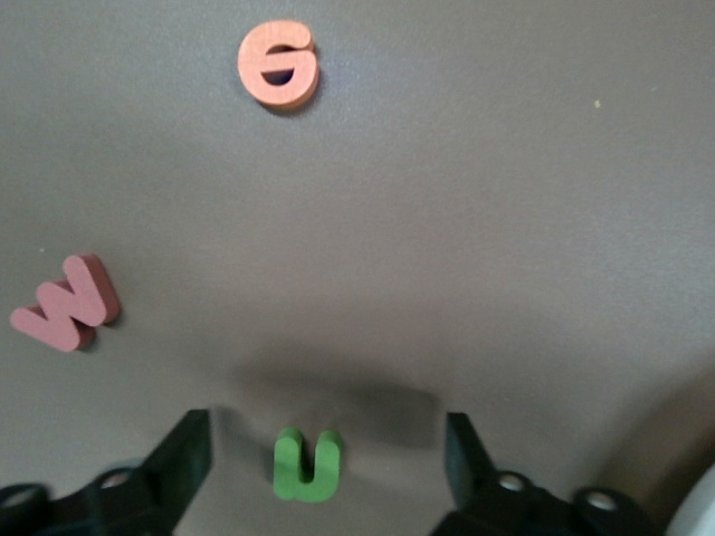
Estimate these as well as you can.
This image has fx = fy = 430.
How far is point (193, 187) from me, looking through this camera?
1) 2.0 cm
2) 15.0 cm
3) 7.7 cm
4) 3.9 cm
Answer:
2) 15.0 cm
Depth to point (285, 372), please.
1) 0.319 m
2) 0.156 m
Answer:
2) 0.156 m
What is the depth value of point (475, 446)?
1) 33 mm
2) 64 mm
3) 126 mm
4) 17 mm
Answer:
3) 126 mm
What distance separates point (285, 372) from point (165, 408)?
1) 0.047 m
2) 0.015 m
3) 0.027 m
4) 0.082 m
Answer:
1) 0.047 m
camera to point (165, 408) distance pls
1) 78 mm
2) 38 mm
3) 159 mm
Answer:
3) 159 mm
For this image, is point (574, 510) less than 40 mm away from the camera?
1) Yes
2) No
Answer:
2) No
